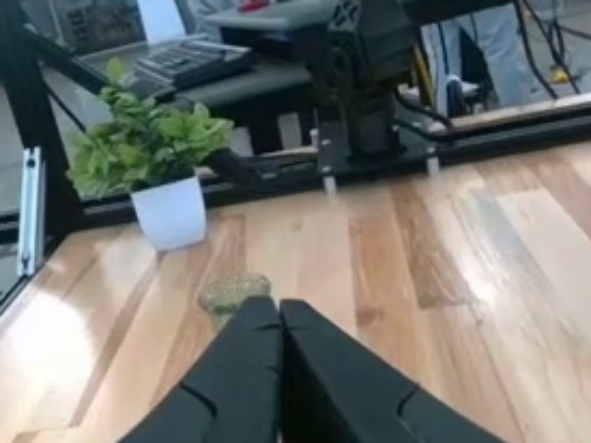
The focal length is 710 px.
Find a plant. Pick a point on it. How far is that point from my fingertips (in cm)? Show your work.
Where the fingertips would meet: pixel (279, 328), depth ≈ 10.9 cm
Plant: pixel (140, 151), depth ≈ 62.9 cm
Ahead = object depth − fingertip depth = 62.9 − 10.9 = 52.0 cm
Right of the fingertips ≈ -7.4 cm
Down from the fingertips ≈ -6.9 cm
Distance = √(ahead² + right² + down²) = √(52.0² + (-7.4)² + (-6.9)²) = 53.0 cm
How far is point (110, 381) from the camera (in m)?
0.479
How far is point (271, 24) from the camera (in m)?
1.129
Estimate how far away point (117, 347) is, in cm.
52.3
